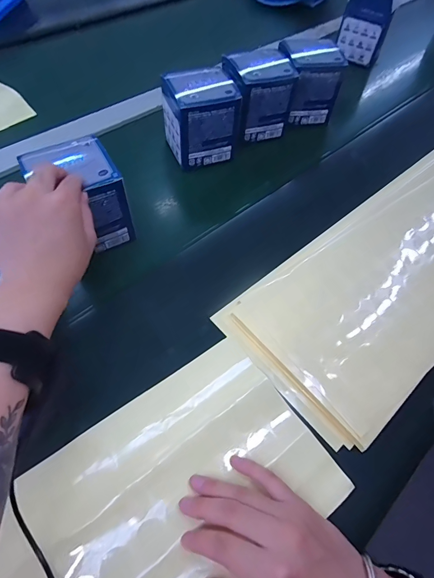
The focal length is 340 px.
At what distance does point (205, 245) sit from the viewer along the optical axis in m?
0.62

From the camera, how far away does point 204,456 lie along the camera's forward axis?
0.950 feet

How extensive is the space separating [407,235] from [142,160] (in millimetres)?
567

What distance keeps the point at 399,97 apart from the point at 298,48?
686mm

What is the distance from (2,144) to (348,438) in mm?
563

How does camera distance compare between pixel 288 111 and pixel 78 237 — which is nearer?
pixel 78 237

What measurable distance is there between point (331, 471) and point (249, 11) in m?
1.00

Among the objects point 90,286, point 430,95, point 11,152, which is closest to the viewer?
point 90,286

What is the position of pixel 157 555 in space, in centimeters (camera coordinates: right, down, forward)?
(-4.4, 19.8, 25.2)

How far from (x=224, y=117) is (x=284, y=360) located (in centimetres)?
31.0

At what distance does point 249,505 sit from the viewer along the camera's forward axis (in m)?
0.24

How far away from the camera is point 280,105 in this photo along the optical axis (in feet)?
1.57

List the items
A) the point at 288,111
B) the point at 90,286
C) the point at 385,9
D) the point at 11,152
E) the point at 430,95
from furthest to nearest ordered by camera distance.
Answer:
the point at 430,95 > the point at 385,9 > the point at 288,111 > the point at 11,152 > the point at 90,286

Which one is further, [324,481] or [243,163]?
[243,163]

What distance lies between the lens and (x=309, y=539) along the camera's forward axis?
0.22 m

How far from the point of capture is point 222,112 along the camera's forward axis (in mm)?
423

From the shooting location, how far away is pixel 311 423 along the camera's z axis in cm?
30.3

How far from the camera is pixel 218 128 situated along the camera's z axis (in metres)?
0.44

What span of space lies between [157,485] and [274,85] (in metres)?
0.48

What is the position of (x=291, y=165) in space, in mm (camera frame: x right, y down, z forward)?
(129, -214, 585)

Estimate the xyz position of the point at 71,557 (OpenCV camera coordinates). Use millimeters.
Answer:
(-102, 189, 237)

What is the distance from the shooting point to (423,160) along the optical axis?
60.5cm

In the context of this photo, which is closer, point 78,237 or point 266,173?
point 78,237
